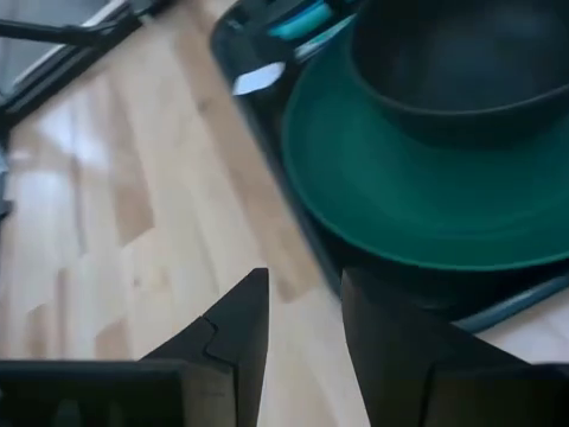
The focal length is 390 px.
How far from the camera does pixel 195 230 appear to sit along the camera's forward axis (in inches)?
13.83

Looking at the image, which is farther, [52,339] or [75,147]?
[75,147]

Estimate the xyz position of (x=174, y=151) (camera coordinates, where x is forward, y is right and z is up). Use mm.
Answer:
(422, -122, 69)

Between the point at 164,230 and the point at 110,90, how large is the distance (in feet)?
1.00

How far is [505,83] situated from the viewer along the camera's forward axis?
25.4 centimetres

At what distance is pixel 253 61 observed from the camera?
427mm

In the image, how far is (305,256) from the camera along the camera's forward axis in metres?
0.29

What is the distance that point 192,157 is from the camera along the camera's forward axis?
0.40 meters

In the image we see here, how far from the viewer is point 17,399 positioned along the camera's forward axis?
35mm

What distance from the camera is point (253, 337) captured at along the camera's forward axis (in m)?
0.07

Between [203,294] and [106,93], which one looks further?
[106,93]

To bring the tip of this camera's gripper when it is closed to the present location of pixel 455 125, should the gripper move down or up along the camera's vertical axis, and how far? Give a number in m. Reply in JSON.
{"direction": "up", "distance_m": 0.065}

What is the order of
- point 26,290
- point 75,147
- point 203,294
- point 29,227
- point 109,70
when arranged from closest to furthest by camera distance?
1. point 203,294
2. point 26,290
3. point 29,227
4. point 75,147
5. point 109,70

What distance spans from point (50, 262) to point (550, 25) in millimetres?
494

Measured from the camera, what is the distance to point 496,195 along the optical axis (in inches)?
9.71

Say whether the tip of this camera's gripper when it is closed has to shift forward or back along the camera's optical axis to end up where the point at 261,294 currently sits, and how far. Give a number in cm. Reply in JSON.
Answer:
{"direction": "back", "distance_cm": 2.3}

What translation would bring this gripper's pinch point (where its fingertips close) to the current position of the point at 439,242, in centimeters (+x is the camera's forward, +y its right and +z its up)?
(12.7, 8.8, 0.1)

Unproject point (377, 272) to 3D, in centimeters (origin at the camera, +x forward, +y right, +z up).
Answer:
(24.6, 5.9, -3.7)

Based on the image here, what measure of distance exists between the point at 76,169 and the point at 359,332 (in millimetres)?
505

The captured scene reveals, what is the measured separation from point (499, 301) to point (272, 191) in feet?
0.62

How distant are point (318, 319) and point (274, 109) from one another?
20.7cm

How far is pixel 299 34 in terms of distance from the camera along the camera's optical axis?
414mm

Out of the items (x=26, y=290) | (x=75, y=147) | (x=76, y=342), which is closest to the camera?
(x=76, y=342)

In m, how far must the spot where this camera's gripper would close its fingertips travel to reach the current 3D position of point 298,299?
0.17

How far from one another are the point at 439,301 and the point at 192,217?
22.7 centimetres

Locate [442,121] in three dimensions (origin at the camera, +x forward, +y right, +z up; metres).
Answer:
(0.202, 0.082, 0.047)

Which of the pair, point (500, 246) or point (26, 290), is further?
point (26, 290)
